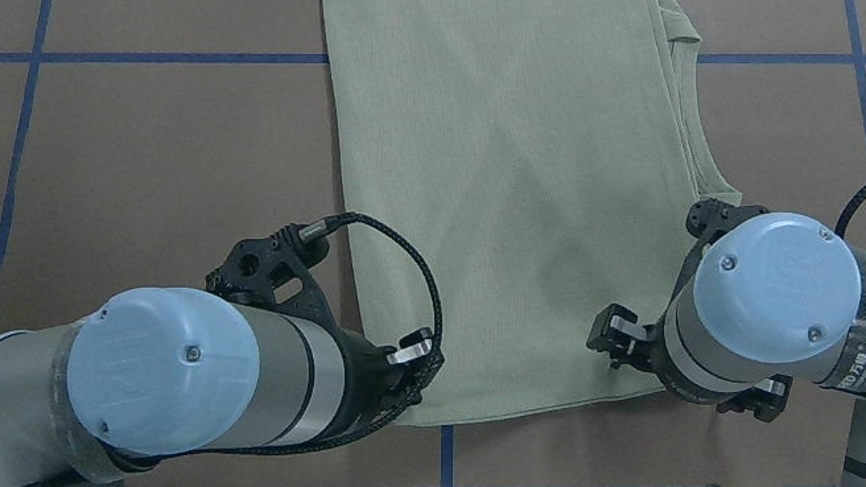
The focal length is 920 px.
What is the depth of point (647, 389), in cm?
78.2
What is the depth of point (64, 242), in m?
0.83
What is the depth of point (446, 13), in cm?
90.5
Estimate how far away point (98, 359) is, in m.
0.43
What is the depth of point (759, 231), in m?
0.48
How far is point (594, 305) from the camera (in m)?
0.81
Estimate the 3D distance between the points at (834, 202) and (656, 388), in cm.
24.7
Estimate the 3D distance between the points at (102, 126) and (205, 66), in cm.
11.0
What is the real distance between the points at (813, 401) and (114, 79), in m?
0.71
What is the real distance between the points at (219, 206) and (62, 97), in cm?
19.4
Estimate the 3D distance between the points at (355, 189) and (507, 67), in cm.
19.4
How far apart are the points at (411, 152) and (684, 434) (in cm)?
34.4
